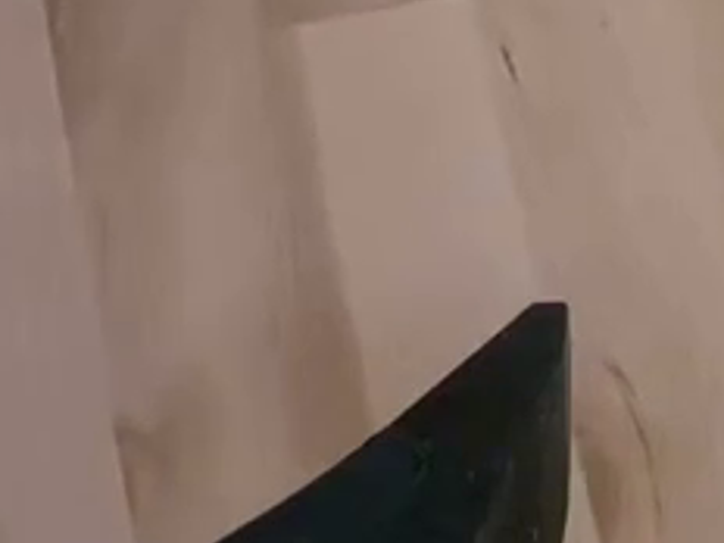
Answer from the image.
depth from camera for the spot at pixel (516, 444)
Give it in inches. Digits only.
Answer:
2.9
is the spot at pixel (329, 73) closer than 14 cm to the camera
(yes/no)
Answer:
No.
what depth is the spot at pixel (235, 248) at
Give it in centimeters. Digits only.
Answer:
23.1
